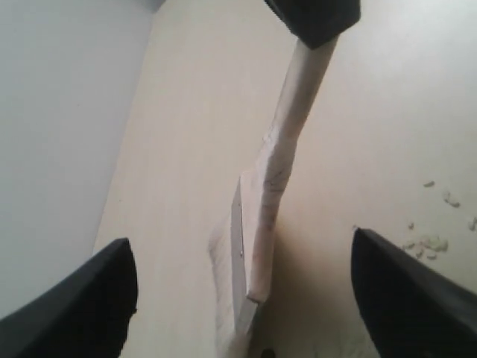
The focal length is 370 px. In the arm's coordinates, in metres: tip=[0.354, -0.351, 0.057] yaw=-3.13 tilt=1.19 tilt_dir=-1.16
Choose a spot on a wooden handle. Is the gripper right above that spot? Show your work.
Wooden handle: at (267, 180)
Going straight down, the gripper lands at: (368, 317)
Gap right in the image ≈ -0.004 m
Gap up in the image ≈ 0.044 m
Image right, in the arm's axes = (cos(yaw), sin(yaw)) = (cos(-3.13), sin(-3.13)) = (-1.000, -0.012)
Image up, in the arm's axes = (-sin(yaw), cos(yaw)) = (0.012, -1.000)
Move = gap right × image right + gap up × image up = -0.004 × (-1.000, -0.012) + 0.044 × (0.012, -1.000) = (0.005, -0.044) m
Target = tip + move = (0.354, -0.351) + (0.005, -0.044) = (0.359, -0.395) m
Distance to move = √(0.005² + (-0.044)²) = 0.044 m
Lined up (within 0.02 m)? 0.044 ≥ 0.02, so no
